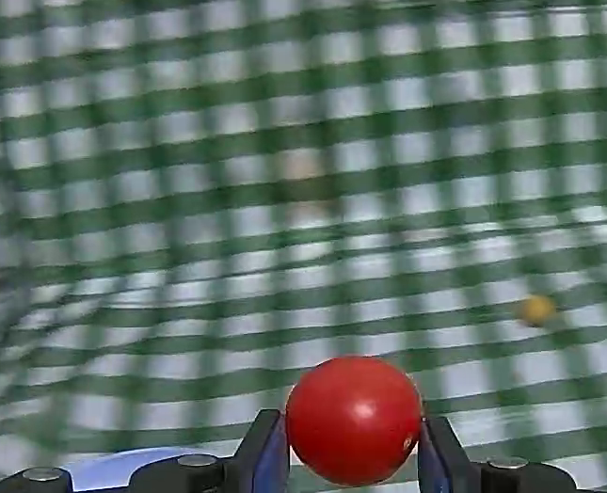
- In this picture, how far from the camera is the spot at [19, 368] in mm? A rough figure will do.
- ~619 millimetres
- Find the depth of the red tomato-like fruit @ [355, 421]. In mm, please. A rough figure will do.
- ~135 millimetres
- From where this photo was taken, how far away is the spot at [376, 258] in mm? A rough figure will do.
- ~695 millimetres
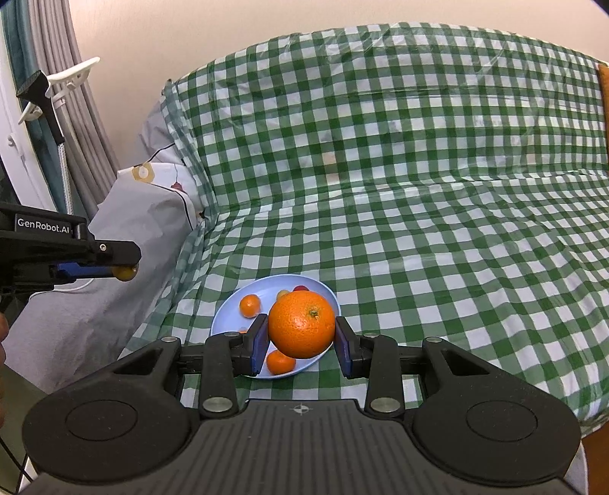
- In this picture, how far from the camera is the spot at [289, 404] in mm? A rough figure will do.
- ~58 millimetres
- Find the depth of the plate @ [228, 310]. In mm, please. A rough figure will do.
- ~449 millimetres
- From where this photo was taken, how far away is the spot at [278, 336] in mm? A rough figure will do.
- ~124 millimetres
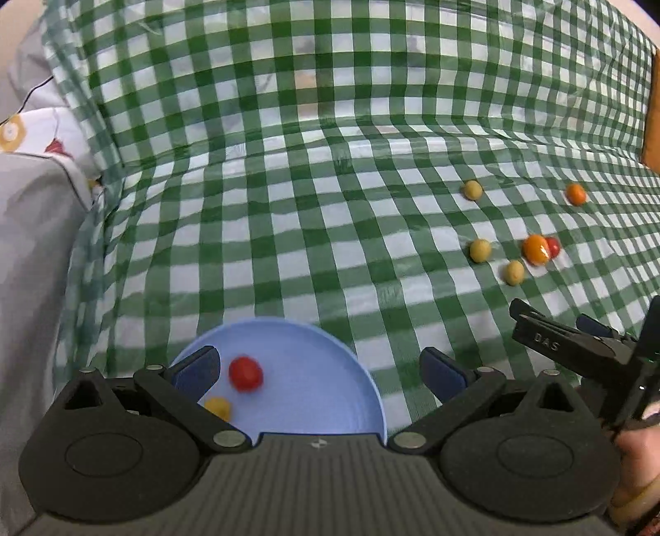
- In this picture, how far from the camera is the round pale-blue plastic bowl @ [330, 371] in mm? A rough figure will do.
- ~255 millimetres
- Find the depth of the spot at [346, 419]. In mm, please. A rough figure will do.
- ~235 millimetres
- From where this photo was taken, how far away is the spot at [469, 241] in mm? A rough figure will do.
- ~339 millimetres
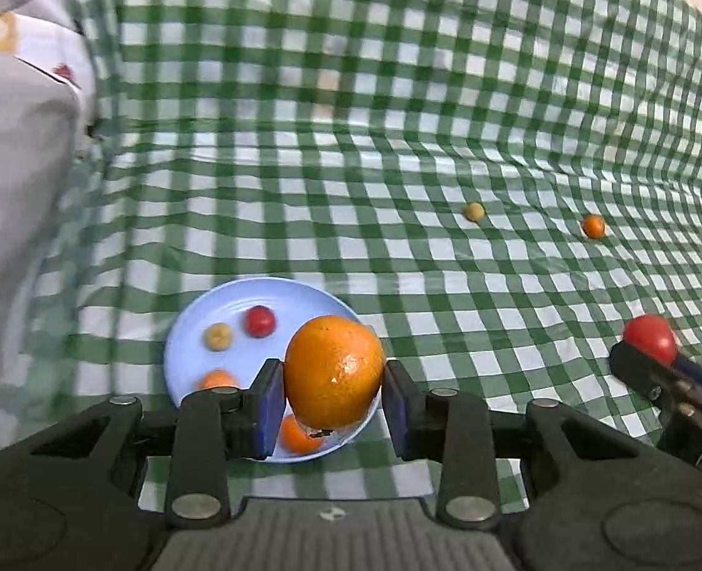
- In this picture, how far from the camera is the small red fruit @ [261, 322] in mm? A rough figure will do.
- ~436 millimetres
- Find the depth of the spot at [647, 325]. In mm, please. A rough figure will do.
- ~197 millimetres
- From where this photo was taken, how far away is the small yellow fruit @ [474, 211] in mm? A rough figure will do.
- ~642 millimetres
